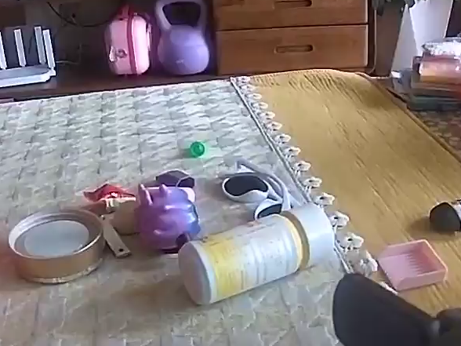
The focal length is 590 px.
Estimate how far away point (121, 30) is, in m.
1.871
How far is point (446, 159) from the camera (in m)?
0.542
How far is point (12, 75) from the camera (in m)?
2.037
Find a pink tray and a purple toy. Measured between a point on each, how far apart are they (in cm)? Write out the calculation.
Pink tray: at (409, 265), depth ≈ 39.4 cm
Purple toy: at (165, 209), depth ≈ 43.3 cm
Offset in the image plane ≈ 18.4 cm
Depth offset = 43.3 - 39.4 = 3.9 cm
Straight-line distance = √(offset in the image plane² + depth offset²) = √(18.4² + 3.9²) = 18.8 cm
